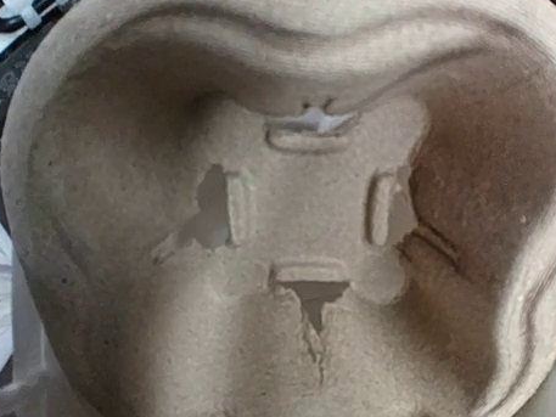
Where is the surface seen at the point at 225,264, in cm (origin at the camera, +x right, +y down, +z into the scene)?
(-1.3, 1.4, 9.9)

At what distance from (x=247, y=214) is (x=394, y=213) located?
0.114 feet

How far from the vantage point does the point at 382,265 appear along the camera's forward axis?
0.099 m

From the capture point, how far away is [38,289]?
62 millimetres

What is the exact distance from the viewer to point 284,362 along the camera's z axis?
3.64 inches

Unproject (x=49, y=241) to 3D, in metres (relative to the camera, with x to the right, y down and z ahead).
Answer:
(-0.038, 0.005, 0.060)

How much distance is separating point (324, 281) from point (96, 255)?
56 mm

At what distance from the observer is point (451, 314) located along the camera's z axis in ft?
0.280

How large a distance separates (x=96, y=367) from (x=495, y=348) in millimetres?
79

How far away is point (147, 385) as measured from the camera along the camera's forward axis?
80 millimetres

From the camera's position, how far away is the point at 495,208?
0.071 m

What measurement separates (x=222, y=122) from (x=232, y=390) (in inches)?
2.38

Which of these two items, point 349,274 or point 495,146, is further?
point 349,274

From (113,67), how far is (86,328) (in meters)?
0.046

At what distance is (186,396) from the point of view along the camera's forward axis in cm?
8.4

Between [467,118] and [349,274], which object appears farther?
[349,274]

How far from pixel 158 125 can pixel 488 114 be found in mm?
60

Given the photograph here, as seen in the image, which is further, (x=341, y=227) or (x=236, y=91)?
(x=341, y=227)

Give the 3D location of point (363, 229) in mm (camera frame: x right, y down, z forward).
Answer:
(20, 5, 97)

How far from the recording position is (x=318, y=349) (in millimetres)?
94

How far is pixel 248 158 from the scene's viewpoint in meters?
0.090
